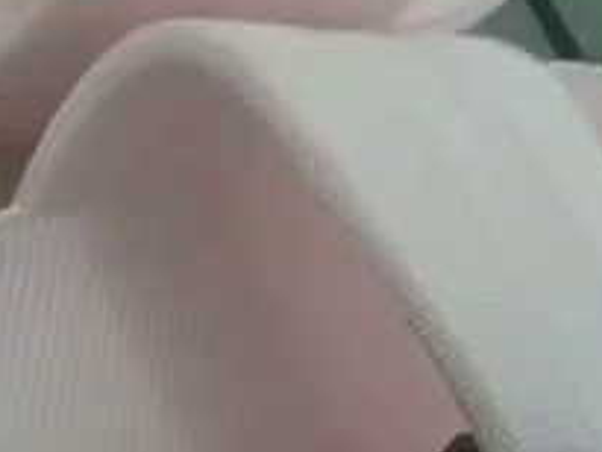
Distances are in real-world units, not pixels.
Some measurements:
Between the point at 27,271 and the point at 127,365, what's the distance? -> They're about 1.7 cm apart.
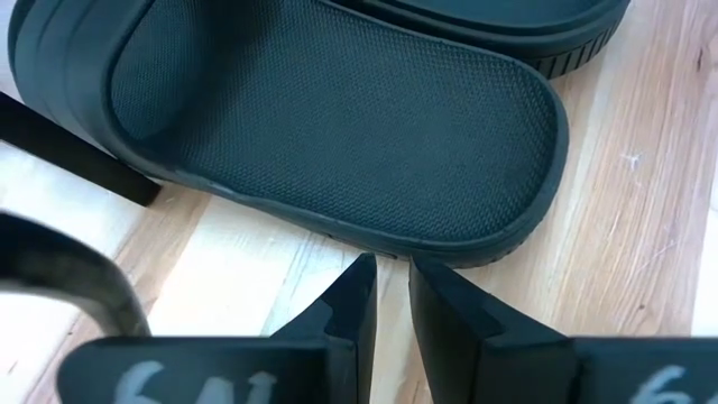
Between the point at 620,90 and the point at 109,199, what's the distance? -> They're about 21.8 cm apart.
